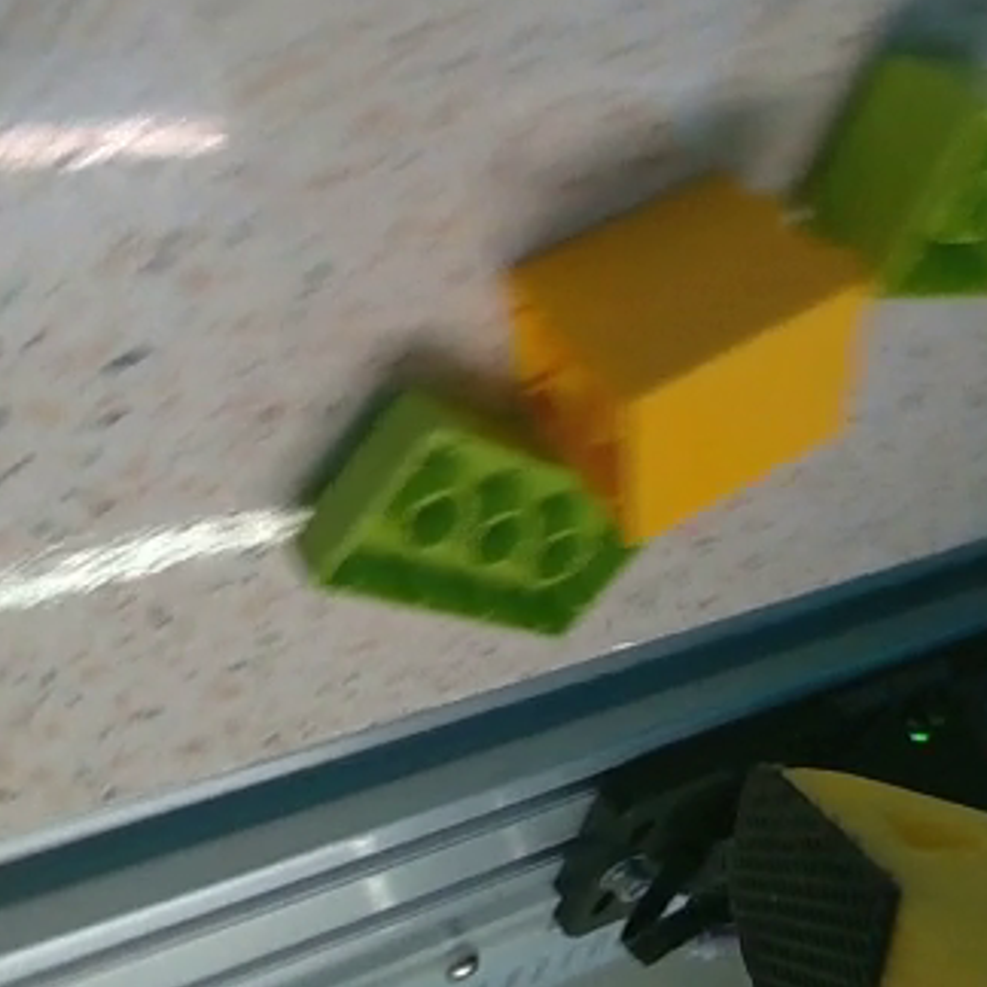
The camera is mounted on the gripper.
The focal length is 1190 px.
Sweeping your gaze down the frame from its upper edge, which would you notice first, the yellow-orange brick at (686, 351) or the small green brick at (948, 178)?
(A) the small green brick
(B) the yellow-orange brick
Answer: A
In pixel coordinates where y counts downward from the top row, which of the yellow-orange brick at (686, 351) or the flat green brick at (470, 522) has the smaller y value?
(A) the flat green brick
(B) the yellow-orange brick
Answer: B
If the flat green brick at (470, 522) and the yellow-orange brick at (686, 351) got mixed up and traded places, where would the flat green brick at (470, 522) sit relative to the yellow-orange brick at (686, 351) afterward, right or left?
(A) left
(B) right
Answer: B
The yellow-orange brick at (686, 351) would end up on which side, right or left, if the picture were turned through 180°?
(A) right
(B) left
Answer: B
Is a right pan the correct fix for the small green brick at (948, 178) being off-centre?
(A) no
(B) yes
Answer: B
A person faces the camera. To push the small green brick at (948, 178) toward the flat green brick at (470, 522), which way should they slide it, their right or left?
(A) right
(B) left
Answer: A
